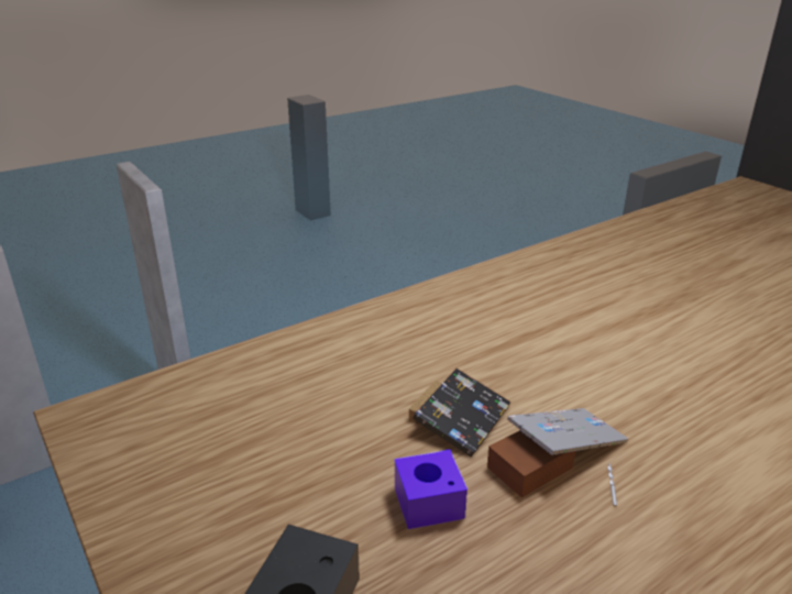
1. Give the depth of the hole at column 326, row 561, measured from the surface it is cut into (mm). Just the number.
5
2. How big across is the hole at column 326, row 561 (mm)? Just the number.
15
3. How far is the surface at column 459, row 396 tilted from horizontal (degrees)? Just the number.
17
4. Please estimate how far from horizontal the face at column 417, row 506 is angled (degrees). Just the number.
90
